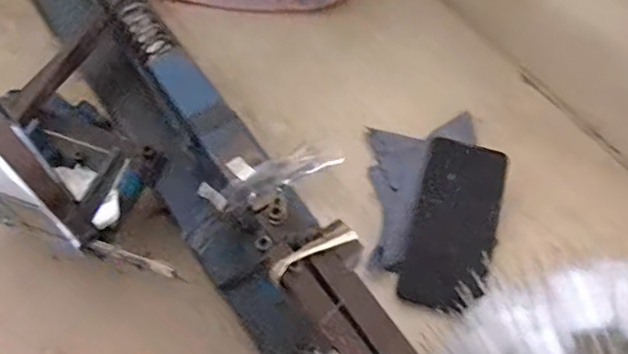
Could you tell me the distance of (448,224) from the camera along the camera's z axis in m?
0.489

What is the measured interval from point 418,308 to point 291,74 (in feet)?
0.954

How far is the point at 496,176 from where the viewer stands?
19.81 inches

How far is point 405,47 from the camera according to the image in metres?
0.617

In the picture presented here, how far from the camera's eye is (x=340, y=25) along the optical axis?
0.644m

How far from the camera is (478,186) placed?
0.499 meters

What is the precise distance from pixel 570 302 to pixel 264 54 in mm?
406

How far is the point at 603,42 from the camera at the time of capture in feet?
1.703

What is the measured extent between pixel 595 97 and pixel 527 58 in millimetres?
80

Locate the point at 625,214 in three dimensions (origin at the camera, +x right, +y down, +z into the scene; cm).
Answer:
(30.3, 3.7, 51.5)

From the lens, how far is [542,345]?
0.378m

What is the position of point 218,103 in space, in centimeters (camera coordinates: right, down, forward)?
(-6.5, -5.0, 36.6)

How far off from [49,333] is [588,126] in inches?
22.39

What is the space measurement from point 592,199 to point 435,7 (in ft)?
0.924

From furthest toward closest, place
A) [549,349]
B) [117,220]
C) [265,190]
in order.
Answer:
[117,220] → [549,349] → [265,190]

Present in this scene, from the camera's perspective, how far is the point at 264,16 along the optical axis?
25.74 inches

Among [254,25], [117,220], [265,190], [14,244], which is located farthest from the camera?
[254,25]

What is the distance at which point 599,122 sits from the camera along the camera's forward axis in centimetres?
55.7

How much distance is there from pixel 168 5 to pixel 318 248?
1.431ft

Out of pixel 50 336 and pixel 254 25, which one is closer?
pixel 50 336

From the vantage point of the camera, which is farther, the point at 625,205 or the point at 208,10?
the point at 208,10

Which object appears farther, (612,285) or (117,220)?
(117,220)

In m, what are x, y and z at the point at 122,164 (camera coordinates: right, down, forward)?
(-0.147, -0.009, 0.406)
